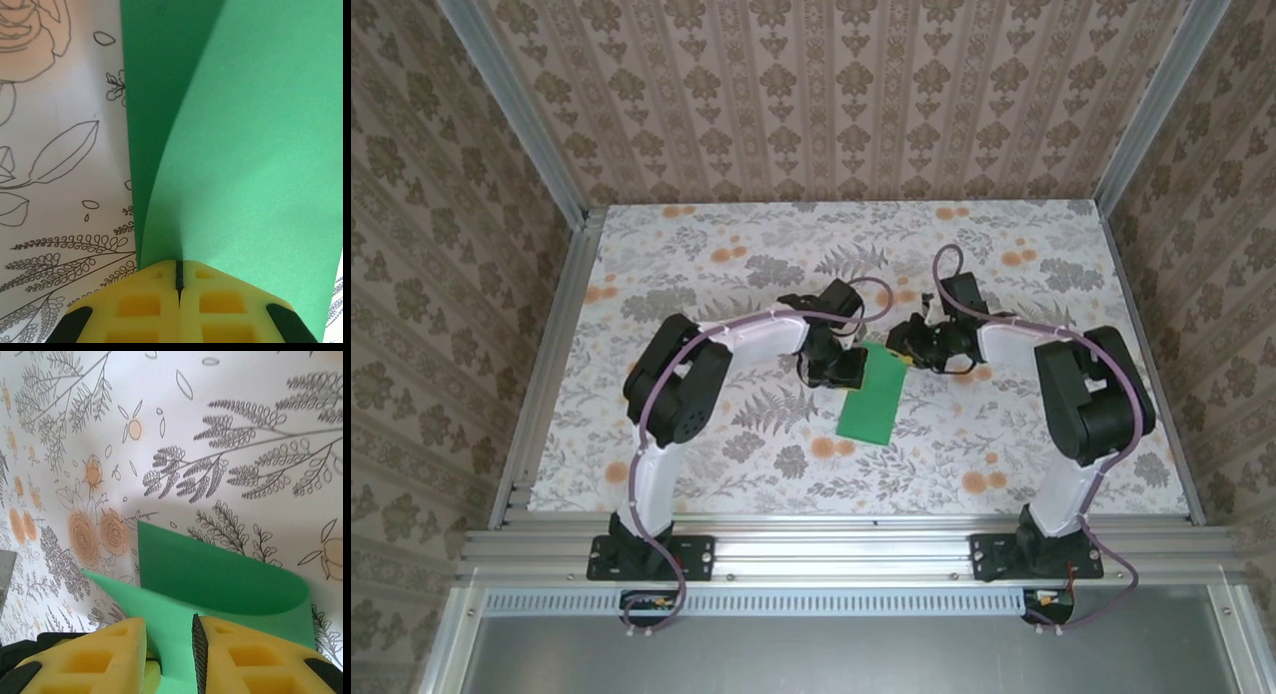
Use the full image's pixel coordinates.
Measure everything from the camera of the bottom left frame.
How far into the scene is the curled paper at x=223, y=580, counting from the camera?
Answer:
About 11.7 cm.
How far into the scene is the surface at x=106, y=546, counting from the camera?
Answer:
About 17.8 cm.
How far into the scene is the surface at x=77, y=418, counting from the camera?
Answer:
About 16.5 cm.
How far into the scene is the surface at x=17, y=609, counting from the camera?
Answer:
About 40.4 cm.
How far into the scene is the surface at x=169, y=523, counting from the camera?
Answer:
About 13.2 cm.
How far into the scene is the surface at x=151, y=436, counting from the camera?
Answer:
About 12.6 cm.
